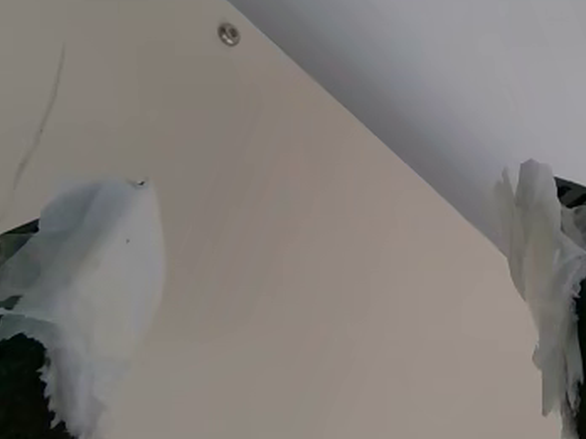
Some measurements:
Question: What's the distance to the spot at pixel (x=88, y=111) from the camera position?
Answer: 0.313 metres

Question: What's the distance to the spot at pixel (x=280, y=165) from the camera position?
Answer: 0.375 metres

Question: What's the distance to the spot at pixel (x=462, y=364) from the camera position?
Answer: 0.446 metres

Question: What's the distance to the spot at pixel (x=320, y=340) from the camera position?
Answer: 0.377 metres

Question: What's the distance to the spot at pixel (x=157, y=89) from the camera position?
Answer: 0.335 metres

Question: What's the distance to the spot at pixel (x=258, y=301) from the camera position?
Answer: 0.354 metres

